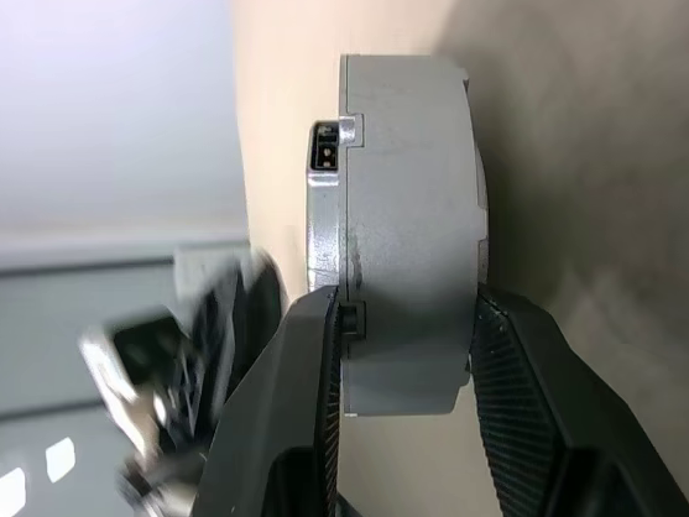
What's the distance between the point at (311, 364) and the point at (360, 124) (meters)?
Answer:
roughly 0.050 m
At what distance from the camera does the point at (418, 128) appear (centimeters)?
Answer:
roughly 9.5 cm
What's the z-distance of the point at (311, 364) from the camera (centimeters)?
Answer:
roughly 6.9 cm
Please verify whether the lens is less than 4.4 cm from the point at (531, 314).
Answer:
nope
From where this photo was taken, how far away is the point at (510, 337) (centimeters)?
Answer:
roughly 7.4 cm
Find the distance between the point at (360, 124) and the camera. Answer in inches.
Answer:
roughly 3.8 in
